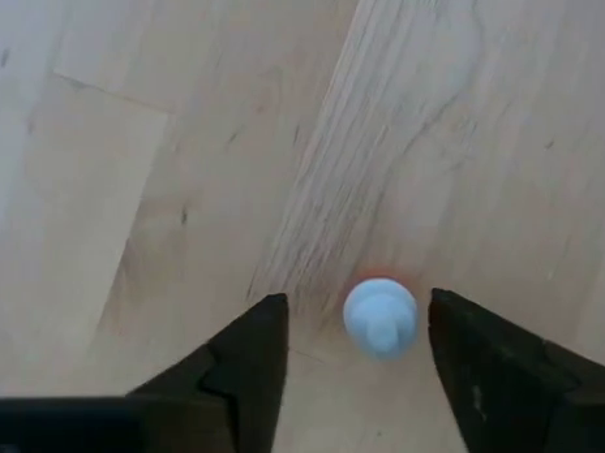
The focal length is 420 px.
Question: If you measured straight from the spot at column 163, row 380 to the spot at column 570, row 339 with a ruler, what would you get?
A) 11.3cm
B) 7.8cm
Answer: A) 11.3cm

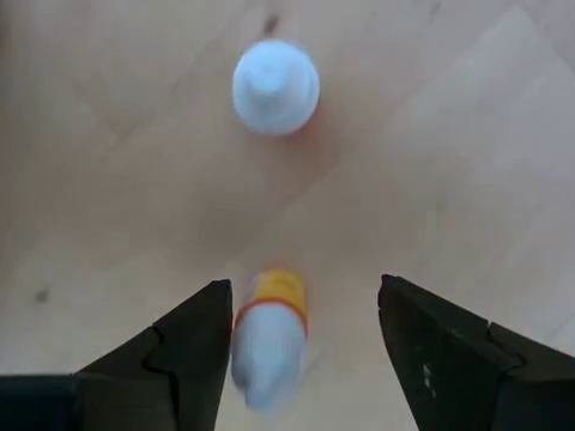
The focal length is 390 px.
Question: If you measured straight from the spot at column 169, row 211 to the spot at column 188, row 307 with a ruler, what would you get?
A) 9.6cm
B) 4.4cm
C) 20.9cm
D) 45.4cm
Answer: B) 4.4cm

